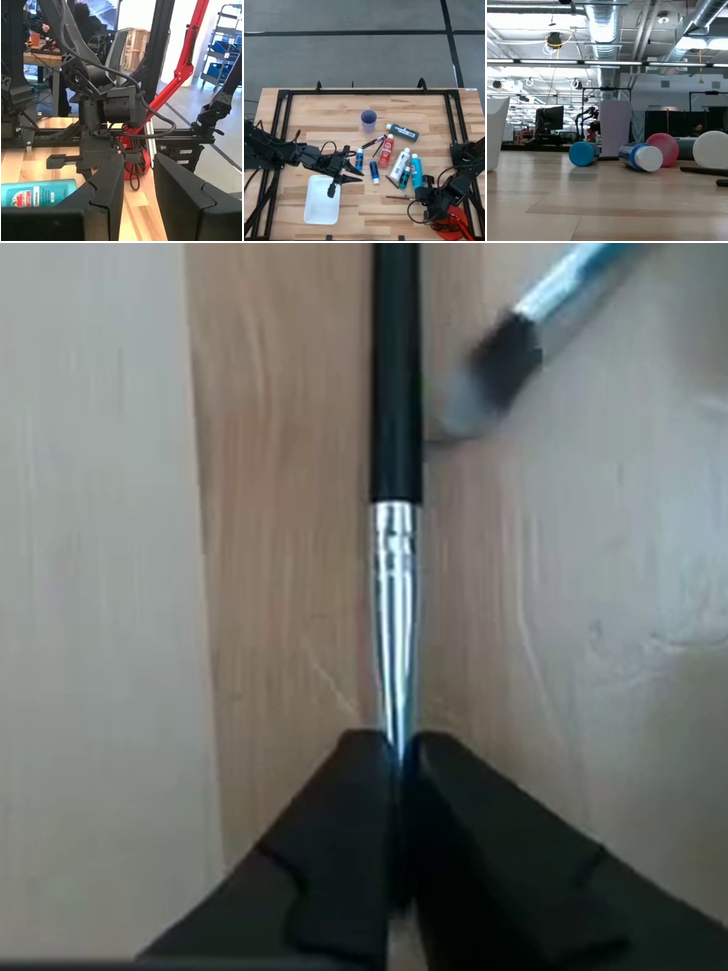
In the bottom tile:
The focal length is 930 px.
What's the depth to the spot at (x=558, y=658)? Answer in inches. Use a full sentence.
Looking through the camera, the spot at (x=558, y=658) is about 3.8 inches away.

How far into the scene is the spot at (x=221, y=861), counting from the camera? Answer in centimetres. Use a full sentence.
Looking through the camera, the spot at (x=221, y=861) is about 9.6 centimetres away.

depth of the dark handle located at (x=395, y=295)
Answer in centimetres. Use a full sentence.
Looking through the camera, the dark handle located at (x=395, y=295) is about 10.0 centimetres away.

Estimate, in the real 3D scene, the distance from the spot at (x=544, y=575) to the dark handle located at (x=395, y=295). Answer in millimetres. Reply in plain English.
Straight-line distance, the spot at (x=544, y=575) to the dark handle located at (x=395, y=295): 34 millimetres.

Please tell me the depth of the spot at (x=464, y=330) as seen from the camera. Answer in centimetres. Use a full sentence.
Relative to the camera, the spot at (x=464, y=330) sits at a depth of 10.0 centimetres.

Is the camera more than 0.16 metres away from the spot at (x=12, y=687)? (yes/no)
no

